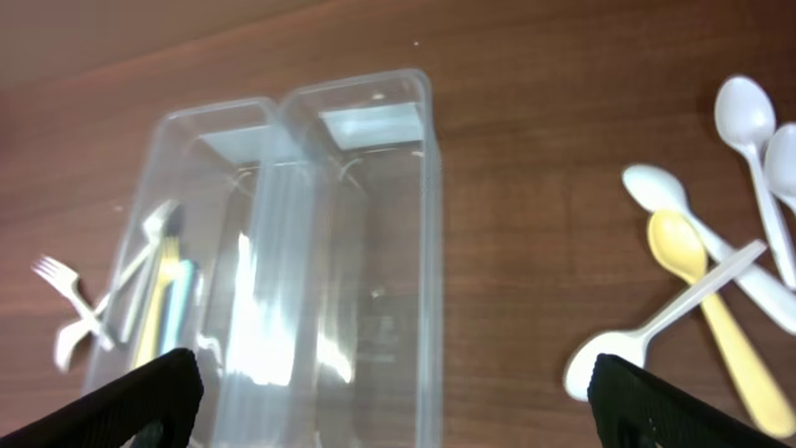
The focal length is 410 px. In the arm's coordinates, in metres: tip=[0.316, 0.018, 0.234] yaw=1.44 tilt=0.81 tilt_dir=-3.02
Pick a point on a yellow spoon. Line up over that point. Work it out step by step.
Yellow spoon: at (697, 266)
Going straight down, the gripper lands at: (475, 368)
Error right in the image ≈ 0.165 m
Error up in the image ≈ 0.070 m
Image right, in the arm's axes = (cos(yaw), sin(yaw)) = (cos(1.44), sin(1.44)) = (0.130, 0.991)
Image up, in the arm's axes = (-sin(yaw), cos(yaw)) = (-0.991, 0.130)
Move = error right × image right + error up × image up = 0.165 × (0.130, 0.991) + 0.070 × (-0.991, 0.130) = (-0.048, 0.173) m
Target = tip + move = (0.316, 0.018) + (-0.048, 0.173) = (0.268, 0.191) m
Length of the move = √((-0.048)² + 0.173²) = 0.180 m
Lined up already (within 0.02 m)? 0.180 ≥ 0.02, so no
